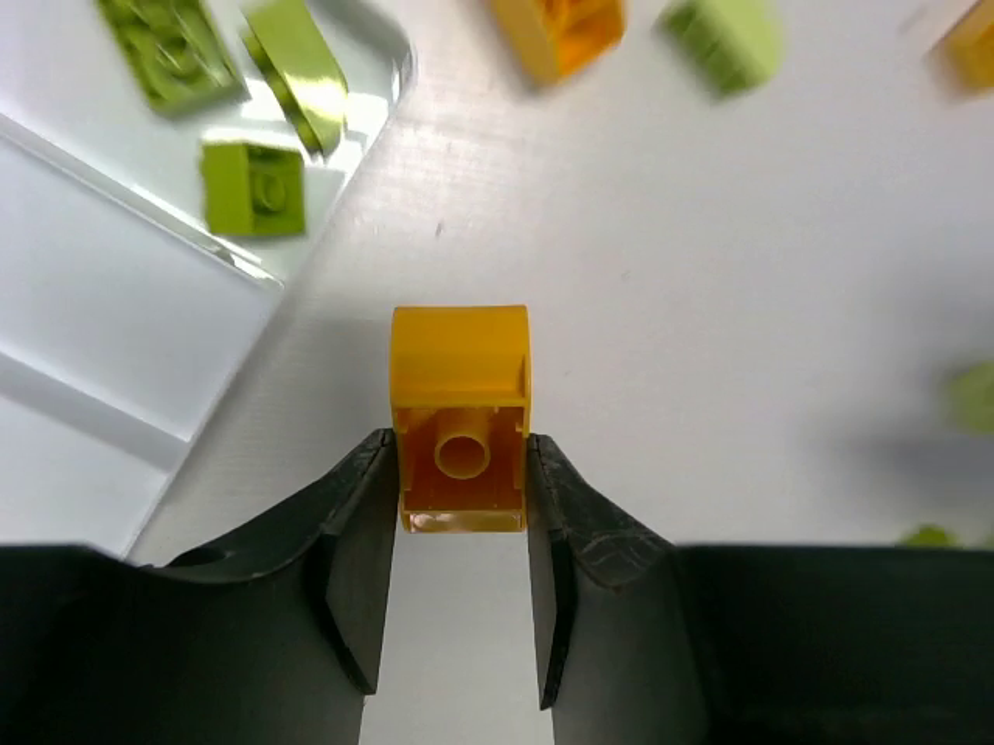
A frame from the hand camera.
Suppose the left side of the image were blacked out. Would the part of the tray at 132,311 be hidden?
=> Yes
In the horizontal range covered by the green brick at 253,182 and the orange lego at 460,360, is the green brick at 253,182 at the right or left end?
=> Left
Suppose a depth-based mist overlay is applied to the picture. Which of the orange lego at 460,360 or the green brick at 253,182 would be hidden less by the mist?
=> The orange lego
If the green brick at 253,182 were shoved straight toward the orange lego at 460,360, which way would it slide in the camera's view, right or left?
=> Right
